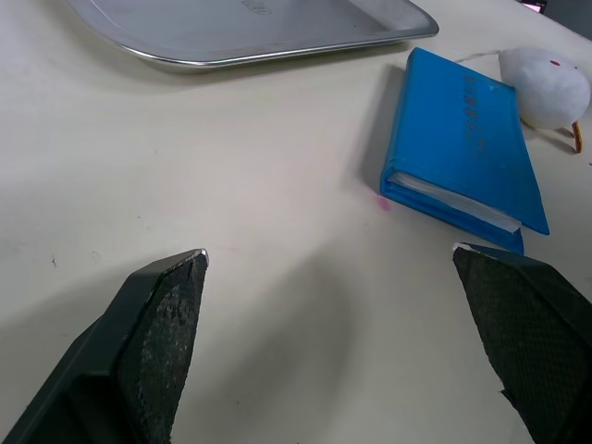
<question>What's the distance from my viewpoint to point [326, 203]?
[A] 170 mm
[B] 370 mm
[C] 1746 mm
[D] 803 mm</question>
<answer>[A] 170 mm</answer>
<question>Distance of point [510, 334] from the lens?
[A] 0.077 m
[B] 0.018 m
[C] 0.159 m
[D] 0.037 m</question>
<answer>[A] 0.077 m</answer>
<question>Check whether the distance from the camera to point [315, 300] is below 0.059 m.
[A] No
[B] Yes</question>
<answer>[A] No</answer>
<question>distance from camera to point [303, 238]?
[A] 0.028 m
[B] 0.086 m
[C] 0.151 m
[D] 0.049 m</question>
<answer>[C] 0.151 m</answer>
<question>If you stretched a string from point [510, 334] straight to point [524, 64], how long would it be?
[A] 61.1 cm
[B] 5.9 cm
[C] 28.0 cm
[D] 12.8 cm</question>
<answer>[C] 28.0 cm</answer>
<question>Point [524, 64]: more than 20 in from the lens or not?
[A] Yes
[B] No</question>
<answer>[B] No</answer>
